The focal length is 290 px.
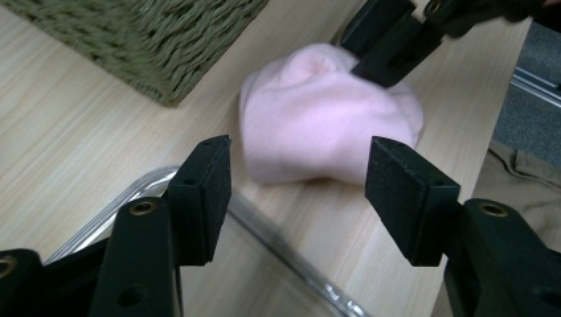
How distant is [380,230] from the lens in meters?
0.15

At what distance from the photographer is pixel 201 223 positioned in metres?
0.08

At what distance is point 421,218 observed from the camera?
0.251 feet

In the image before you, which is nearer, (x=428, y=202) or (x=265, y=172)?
(x=428, y=202)

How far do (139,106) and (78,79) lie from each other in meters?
0.04

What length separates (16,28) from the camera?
189 millimetres

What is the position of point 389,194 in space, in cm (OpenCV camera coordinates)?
(3.5, 1.2, 9.1)

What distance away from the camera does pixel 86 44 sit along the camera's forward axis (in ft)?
0.53

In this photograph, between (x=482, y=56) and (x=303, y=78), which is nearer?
(x=303, y=78)

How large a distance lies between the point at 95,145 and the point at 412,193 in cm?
16.5

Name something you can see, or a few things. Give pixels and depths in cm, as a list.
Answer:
- pink cloth (323, 119): 13.4 cm

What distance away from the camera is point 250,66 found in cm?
19.1

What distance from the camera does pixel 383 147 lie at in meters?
0.10

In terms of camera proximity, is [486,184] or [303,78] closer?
[303,78]

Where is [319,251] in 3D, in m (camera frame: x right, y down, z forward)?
(0.021, 0.049, 0.148)

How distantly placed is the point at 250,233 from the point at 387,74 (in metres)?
0.11

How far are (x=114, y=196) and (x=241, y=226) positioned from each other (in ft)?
0.23

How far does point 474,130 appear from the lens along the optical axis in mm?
184
